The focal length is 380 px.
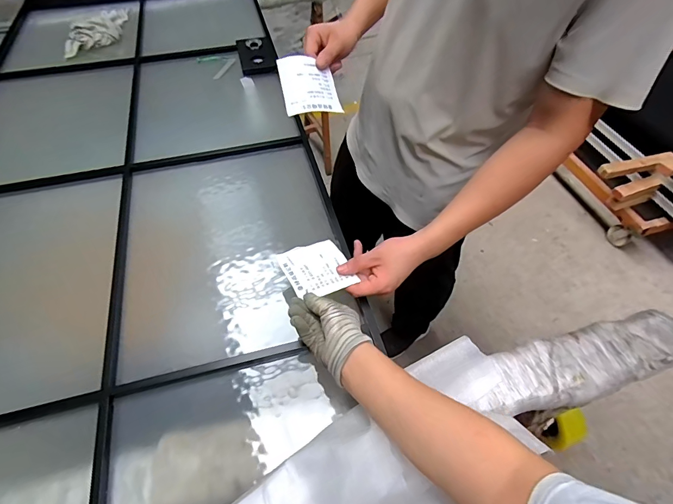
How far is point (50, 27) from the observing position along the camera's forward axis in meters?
1.204

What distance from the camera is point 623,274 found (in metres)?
1.795

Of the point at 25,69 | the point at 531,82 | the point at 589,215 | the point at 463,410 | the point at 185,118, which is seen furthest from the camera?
the point at 589,215

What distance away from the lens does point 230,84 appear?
1017 mm

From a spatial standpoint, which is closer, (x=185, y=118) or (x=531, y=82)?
(x=531, y=82)

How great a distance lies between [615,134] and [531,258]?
0.703 metres

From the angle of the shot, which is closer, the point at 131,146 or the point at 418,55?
the point at 418,55

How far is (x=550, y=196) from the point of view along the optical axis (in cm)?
208.9

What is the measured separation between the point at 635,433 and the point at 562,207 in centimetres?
115.0

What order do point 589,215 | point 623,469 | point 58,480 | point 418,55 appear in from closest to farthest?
point 58,480 < point 418,55 < point 623,469 < point 589,215

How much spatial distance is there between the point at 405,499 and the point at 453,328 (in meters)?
1.276

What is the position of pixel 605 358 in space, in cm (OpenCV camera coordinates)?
(41.4, 16.3, 58.6)

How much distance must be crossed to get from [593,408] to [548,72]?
129.6cm

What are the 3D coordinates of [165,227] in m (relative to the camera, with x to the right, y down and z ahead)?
(-0.322, -0.047, 0.720)

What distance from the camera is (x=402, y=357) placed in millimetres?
1501

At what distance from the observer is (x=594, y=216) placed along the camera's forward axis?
78.08 inches

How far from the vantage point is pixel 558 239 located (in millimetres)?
1905

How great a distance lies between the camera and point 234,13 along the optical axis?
121.3 centimetres

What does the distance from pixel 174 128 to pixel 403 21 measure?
57.9 centimetres

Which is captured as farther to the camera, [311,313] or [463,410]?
[311,313]

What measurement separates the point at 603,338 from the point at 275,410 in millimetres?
521

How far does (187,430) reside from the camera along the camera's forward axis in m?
0.507

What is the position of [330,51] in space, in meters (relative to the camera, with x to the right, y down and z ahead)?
(-0.011, -0.346, 0.659)
